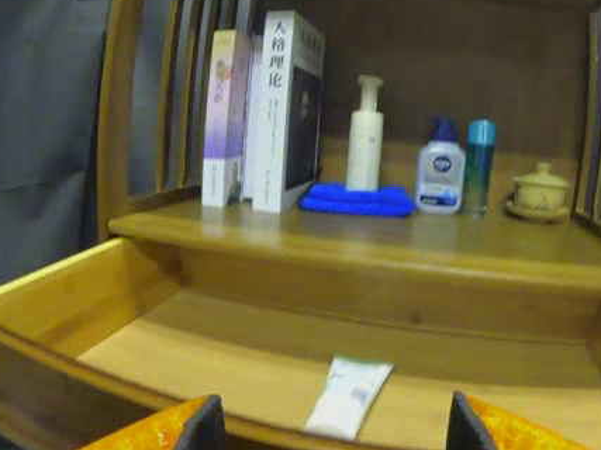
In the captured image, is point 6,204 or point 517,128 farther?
point 6,204

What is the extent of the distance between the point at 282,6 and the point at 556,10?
1.143ft

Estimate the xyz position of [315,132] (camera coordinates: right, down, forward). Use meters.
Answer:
(0.017, -0.121, 0.520)

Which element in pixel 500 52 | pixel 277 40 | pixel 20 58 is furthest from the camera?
pixel 20 58

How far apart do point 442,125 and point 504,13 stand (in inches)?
7.71

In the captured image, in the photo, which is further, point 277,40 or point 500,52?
point 500,52

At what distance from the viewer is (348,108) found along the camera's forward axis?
1.744ft

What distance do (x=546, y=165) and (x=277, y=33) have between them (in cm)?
33.6

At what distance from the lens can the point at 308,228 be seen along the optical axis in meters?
0.37

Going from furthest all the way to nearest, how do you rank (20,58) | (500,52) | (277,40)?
(20,58) > (500,52) > (277,40)

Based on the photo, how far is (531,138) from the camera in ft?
1.56

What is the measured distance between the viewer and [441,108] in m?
0.50

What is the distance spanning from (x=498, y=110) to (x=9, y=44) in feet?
2.86

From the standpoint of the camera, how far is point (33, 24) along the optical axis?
73.3 cm

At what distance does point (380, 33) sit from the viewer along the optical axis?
0.51 metres

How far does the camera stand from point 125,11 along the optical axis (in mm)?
366

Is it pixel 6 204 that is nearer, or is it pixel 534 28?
pixel 534 28

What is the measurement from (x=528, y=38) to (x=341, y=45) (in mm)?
229

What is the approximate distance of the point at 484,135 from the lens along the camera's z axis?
43.0 centimetres

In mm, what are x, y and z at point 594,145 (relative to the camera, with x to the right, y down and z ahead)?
(335, -106, 445)

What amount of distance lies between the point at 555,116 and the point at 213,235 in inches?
16.13

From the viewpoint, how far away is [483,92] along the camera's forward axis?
486mm

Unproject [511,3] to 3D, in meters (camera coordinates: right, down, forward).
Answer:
(0.248, -0.310, 0.454)
